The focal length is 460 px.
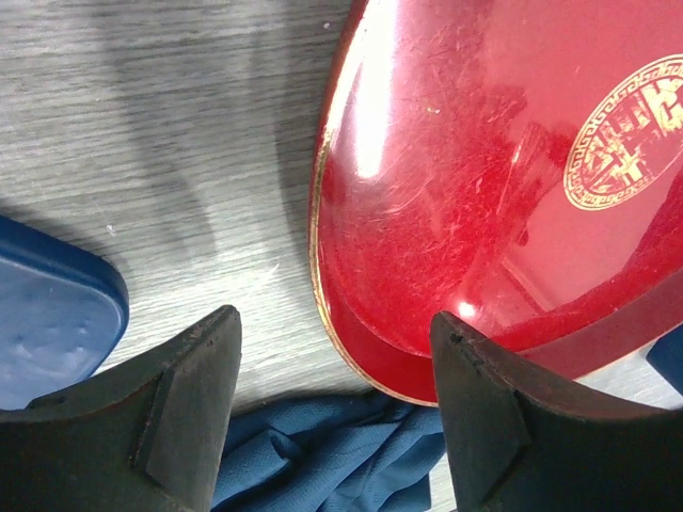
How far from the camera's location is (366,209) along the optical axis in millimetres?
167

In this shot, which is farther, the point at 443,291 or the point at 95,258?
the point at 443,291

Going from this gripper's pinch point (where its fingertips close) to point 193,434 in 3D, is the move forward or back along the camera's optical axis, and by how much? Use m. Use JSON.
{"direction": "back", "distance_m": 0.049}

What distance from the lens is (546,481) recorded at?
0.212 feet

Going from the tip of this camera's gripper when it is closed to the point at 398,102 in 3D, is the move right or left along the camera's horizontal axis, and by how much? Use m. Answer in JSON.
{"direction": "right", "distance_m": 0.020}

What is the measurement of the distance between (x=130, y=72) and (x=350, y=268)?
10.2 cm

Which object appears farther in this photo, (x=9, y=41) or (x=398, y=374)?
(x=398, y=374)

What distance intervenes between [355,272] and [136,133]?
3.75 inches

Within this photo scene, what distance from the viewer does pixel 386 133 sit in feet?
0.492

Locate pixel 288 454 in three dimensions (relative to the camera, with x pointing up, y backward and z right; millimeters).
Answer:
(-98, -225, -26)

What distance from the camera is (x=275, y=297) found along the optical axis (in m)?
0.184

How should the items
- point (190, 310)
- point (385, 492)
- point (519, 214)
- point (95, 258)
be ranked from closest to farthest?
point (95, 258), point (190, 310), point (519, 214), point (385, 492)

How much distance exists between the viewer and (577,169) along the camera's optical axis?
0.634 ft

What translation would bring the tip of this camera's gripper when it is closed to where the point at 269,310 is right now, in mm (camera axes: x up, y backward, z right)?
(-4, -39, -27)

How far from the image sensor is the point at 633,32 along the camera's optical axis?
0.157 meters

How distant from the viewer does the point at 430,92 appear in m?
0.146

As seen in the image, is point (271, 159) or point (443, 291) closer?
point (271, 159)

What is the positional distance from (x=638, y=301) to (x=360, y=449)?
0.199m

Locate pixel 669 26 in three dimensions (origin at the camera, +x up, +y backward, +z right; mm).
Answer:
(81, -161, 116)

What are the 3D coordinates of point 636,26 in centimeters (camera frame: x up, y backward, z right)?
(7.8, -15.6, 10.1)

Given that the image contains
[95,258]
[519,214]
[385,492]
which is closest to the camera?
[95,258]

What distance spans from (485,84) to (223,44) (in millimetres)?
84

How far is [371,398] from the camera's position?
0.250m

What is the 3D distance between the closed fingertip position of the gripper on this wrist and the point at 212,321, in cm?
4.0

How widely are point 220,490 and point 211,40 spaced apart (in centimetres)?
18.4

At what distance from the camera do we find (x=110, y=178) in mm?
131

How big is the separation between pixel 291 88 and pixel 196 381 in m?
0.084
